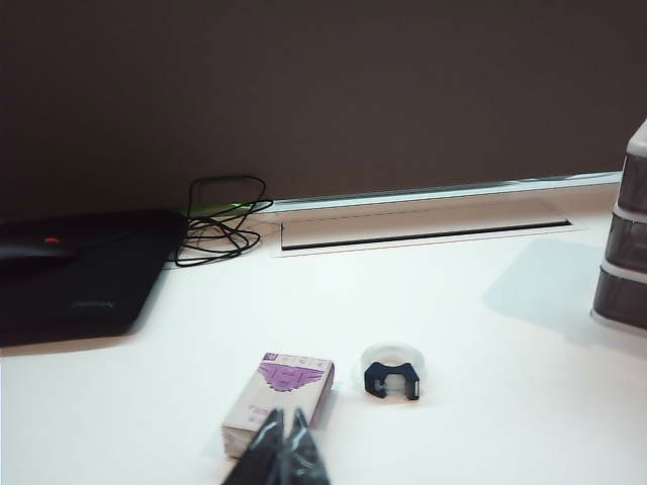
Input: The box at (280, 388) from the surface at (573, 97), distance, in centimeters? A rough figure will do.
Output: 58 cm
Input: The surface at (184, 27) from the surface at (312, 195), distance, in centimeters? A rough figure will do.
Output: 27 cm
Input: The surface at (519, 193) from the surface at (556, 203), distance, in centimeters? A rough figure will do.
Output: 6 cm
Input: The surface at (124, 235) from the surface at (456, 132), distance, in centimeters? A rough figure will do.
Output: 46 cm
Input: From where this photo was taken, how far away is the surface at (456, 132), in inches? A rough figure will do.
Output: 26 in
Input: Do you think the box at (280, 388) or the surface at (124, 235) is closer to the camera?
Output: The box at (280, 388)
